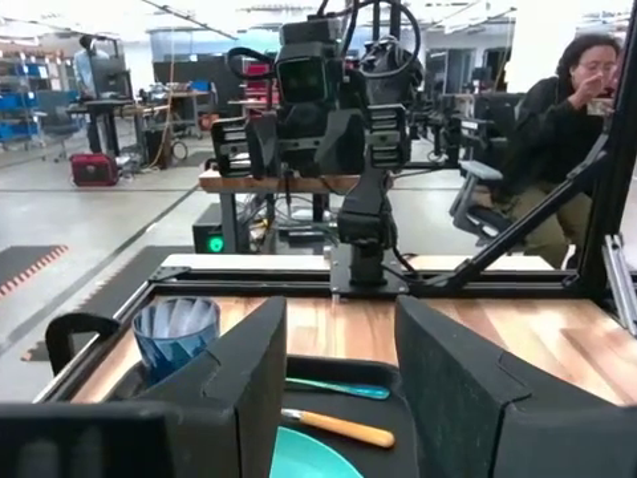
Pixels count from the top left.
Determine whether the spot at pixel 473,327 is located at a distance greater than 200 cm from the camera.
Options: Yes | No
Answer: No
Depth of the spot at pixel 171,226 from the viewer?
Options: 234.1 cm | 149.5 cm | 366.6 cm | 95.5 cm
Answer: 366.6 cm
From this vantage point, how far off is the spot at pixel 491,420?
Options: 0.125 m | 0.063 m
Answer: 0.063 m
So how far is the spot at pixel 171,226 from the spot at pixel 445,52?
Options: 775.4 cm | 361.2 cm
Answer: 361.2 cm
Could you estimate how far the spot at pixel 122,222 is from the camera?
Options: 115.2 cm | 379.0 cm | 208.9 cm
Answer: 379.0 cm
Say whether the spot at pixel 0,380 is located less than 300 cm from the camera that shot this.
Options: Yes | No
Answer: Yes
